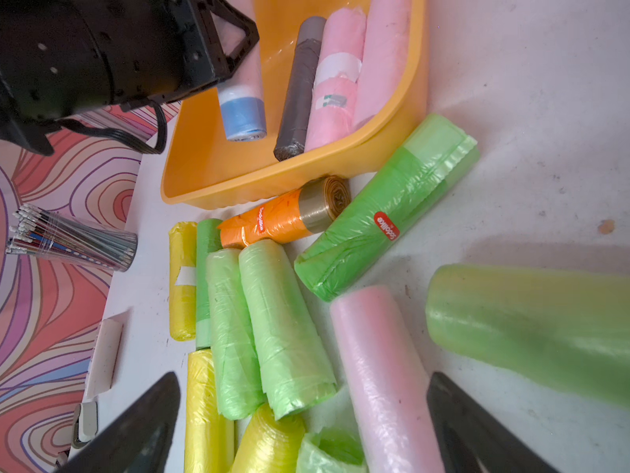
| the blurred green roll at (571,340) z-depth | 4.8 inches. |
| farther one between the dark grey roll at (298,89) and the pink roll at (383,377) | The dark grey roll. |
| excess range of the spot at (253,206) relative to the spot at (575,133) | 6.9 inches. |
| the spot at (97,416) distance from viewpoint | 18.4 inches. |
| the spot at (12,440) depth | 19.3 inches. |
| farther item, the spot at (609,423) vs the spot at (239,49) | The spot at (239,49). |
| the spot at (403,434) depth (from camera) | 5.7 inches. |
